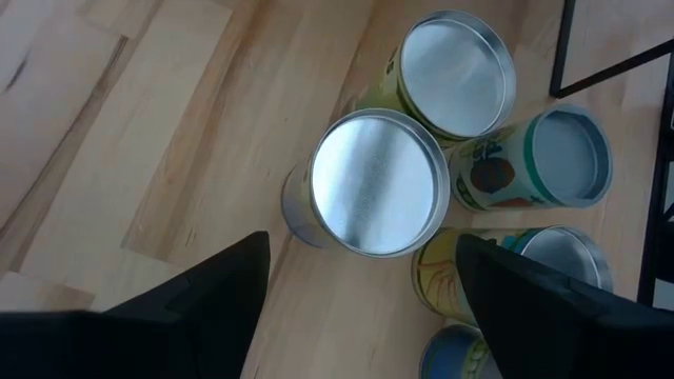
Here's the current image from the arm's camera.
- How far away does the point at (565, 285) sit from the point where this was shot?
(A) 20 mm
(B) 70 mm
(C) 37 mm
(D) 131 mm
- (B) 70 mm
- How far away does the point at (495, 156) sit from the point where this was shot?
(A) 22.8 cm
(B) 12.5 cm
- (A) 22.8 cm
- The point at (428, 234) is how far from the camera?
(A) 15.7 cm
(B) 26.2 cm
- (A) 15.7 cm
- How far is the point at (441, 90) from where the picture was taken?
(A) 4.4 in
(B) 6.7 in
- (B) 6.7 in
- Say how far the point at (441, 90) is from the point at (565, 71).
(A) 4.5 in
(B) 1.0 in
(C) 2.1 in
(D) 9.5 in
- (D) 9.5 in
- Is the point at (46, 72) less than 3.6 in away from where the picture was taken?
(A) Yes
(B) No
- (B) No
